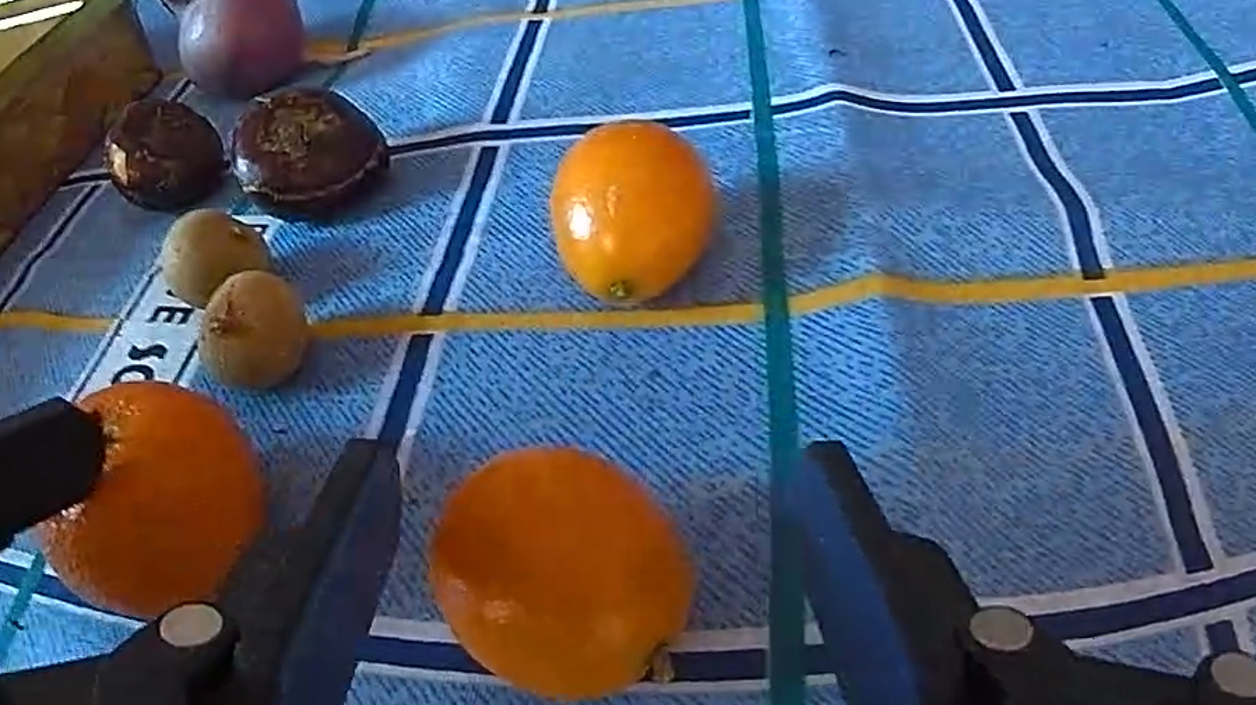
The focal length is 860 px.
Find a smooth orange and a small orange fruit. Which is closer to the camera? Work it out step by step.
Smooth orange: pixel (629, 204), depth ≈ 17.7 cm
Small orange fruit: pixel (559, 570), depth ≈ 11.0 cm
Comparison: 11.0 < 17.7
Closer: small orange fruit
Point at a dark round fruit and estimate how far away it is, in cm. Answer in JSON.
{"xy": [310, 154], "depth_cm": 22.5}
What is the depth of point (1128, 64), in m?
0.228
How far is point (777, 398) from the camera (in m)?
0.163
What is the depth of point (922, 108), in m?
0.232
